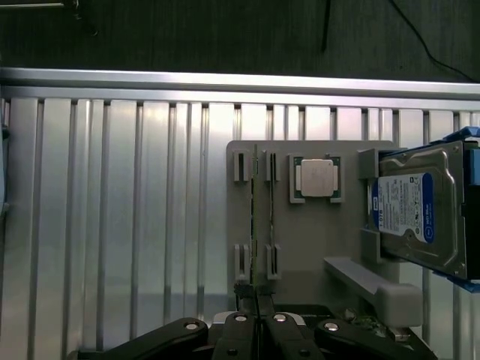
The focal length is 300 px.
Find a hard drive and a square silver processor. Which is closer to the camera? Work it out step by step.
Hard drive: at (424, 202), depth ≈ 24.8 cm
Square silver processor: at (319, 176), depth ≈ 33.9 cm
Compare the depths: 24.8 < 33.9
Closer: hard drive
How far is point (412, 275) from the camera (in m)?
0.363
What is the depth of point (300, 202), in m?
0.340
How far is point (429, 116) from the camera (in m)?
0.369
